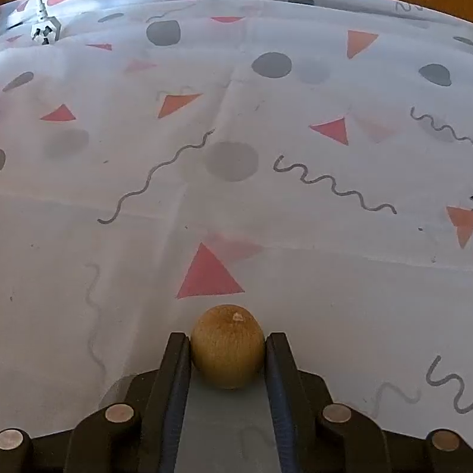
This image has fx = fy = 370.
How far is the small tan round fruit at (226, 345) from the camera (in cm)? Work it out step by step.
True size ≈ 2.8 cm
Endpoints: (226, 304), (226, 388)
Size in pixels = 388 - 304 = 84 px
Distance = focal length × true size / size in pixels = 370 × 2.8 / 84 = 12.3 cm
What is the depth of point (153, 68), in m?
0.26
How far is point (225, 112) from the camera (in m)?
0.22
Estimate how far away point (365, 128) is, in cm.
21.0
